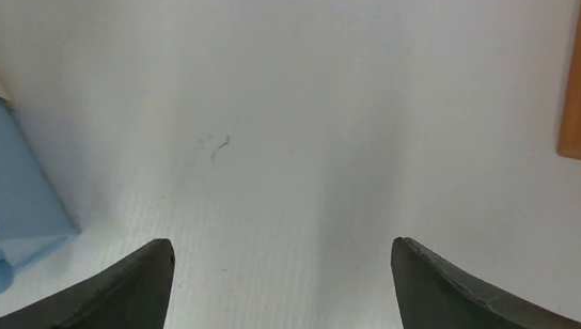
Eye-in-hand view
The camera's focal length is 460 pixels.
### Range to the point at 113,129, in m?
The point at 113,129 sits about 0.276 metres away.

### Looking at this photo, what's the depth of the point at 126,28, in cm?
Approximately 28.3 centimetres.

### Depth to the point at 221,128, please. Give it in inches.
Somewhere near 10.7 inches.

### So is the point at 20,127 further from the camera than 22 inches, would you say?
no

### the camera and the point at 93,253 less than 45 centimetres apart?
yes

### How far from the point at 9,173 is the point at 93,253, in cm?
It's about 6.4 centimetres.

